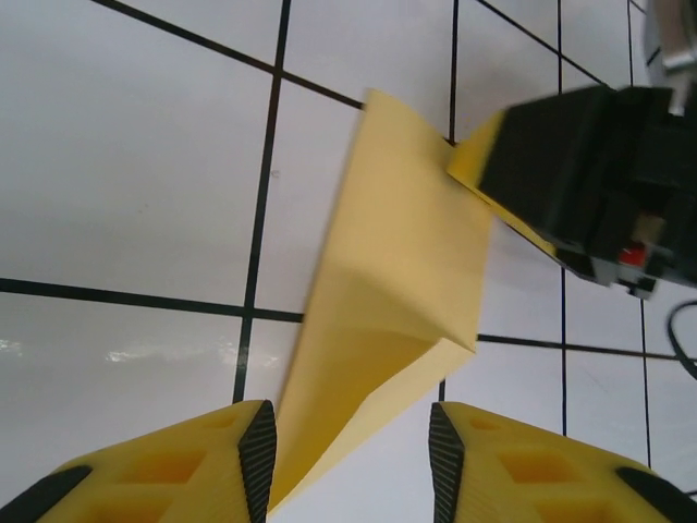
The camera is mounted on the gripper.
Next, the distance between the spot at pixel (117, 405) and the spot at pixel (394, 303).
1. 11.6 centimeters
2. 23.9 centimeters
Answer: 1
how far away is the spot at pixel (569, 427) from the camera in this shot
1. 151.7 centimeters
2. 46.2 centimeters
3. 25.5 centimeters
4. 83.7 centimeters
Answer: 3
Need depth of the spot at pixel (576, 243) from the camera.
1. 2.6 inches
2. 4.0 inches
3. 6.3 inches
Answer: 3
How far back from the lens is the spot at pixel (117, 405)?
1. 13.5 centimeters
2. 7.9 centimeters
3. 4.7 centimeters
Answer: 1
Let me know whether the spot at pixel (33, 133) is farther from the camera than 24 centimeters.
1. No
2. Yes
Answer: 1
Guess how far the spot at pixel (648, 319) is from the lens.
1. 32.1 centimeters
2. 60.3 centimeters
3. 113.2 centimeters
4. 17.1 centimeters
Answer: 1
